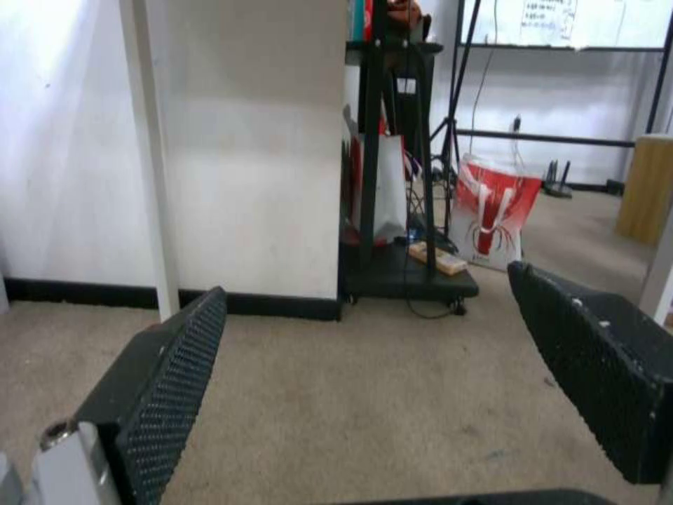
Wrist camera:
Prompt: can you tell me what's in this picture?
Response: a robot gripper's two black textured fingers are open over a beige floor, with white walls, a black rolling stand and a red-and-white bag with a lobster-like picture in the background.

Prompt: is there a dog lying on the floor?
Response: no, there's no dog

Prompt: How far away does the small red-and-white bag seen at (491,211) sit from the point where this was shot in centimeters?
Response: 128.4

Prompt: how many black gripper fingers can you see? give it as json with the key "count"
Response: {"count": 2}

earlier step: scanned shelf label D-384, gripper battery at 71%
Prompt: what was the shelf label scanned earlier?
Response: it was D-384

Prompt: Could you estimate how far pixel (94,175) is from the camera in centimeters?
Response: 86.7

Prompt: Assess if pixel (521,381) is at a larger distance from the camera than pixel (43,392). True or false?
Response: True

Prompt: What's the distance from my viewpoint to pixel (306,416) in centimeters?
Response: 67.4

